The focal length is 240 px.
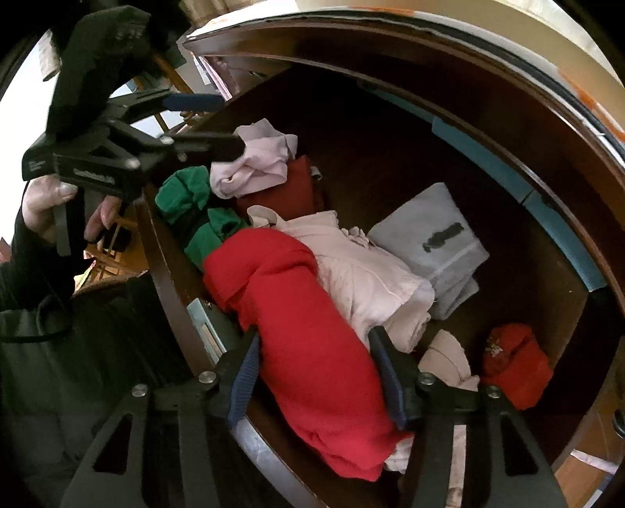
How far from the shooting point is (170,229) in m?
0.17

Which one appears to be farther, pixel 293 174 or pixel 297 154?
pixel 297 154

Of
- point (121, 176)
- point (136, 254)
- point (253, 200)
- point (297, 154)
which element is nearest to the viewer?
point (121, 176)

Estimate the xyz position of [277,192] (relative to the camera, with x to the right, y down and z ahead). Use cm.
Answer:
(-3.0, -6.1, 18.6)

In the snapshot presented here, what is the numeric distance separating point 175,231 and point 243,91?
6.56 inches

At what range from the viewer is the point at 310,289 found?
0.388 ft

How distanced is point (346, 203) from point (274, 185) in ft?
0.22

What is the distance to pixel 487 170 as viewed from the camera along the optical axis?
0.601 ft

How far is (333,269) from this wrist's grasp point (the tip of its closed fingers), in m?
0.04

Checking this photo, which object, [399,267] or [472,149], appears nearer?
[399,267]

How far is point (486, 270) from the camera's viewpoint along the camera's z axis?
161mm

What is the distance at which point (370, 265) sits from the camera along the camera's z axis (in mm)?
135

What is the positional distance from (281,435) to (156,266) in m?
0.13

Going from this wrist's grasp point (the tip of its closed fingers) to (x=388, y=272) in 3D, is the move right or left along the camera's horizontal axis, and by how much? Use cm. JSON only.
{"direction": "right", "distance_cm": 4.0}

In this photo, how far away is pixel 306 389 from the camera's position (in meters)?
0.09

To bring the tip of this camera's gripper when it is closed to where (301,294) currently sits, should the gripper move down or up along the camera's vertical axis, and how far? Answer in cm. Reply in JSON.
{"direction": "up", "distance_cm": 2.4}

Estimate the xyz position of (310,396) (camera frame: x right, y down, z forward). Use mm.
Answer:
(-2, 53, 89)

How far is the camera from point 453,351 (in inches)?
4.60

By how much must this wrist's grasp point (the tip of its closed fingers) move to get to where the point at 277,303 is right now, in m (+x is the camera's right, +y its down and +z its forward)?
(-0.019, -0.020, -0.017)

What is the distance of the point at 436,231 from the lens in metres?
0.15

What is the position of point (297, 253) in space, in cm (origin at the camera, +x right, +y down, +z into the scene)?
(-0.9, -0.8, 12.8)

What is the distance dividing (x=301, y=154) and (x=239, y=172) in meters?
0.10

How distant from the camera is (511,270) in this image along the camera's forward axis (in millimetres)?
154

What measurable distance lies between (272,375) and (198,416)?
1.89 inches

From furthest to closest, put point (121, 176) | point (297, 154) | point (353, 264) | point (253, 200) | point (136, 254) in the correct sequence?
point (136, 254) → point (297, 154) → point (253, 200) → point (353, 264) → point (121, 176)

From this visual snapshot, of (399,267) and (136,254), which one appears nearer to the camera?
(399,267)

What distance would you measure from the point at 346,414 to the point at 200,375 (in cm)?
5.8
